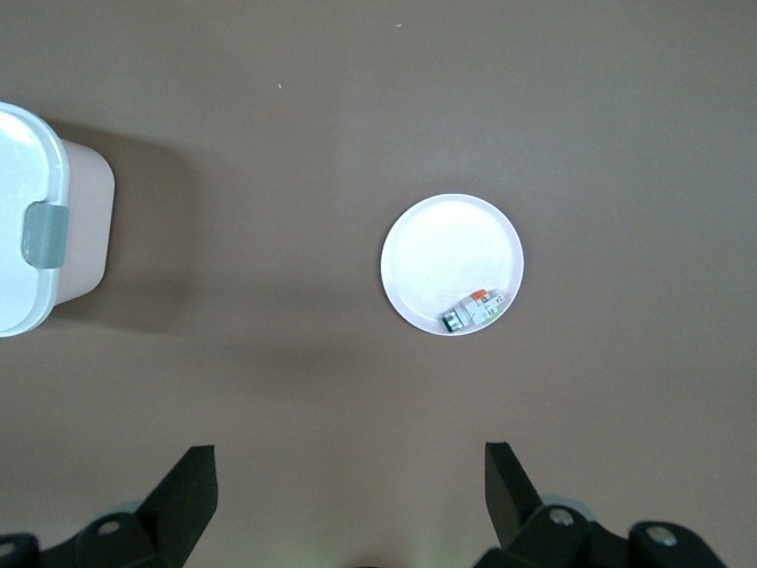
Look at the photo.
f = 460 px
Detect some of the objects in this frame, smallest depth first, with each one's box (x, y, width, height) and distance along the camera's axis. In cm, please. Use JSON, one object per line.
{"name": "white plastic container", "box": [0, 102, 115, 235], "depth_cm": 45.5}
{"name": "white plate", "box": [381, 194, 143, 142], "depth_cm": 60.2}

